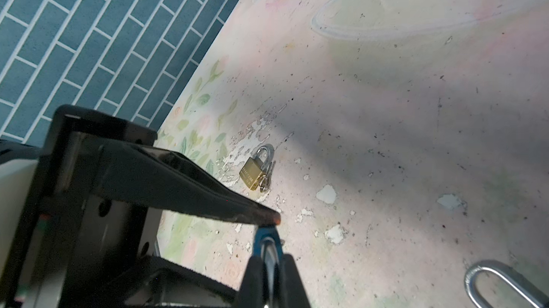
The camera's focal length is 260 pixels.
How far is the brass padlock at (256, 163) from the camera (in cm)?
32.4
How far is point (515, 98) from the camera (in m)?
0.184
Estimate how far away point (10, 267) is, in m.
0.096
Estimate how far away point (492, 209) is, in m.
0.169
